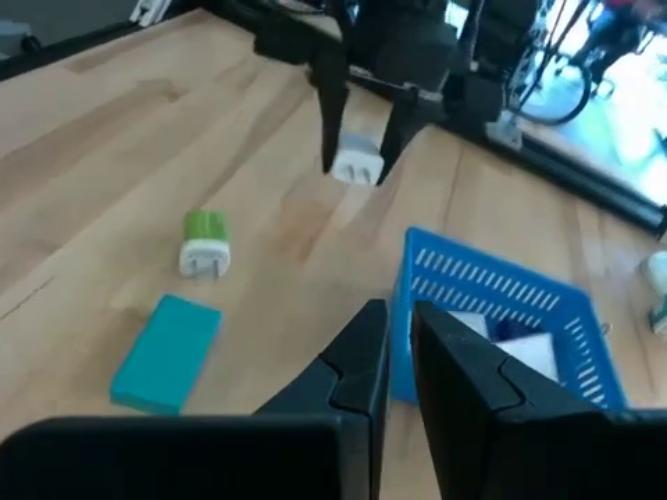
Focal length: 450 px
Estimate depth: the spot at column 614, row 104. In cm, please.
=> 350.3 centimeters
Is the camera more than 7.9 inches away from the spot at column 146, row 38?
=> yes
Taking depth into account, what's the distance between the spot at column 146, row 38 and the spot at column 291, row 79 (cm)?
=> 15.5 centimeters
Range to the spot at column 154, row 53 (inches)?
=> 18.4 inches
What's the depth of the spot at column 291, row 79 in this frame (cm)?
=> 52.7 centimeters
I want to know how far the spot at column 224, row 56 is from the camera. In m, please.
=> 0.512 meters
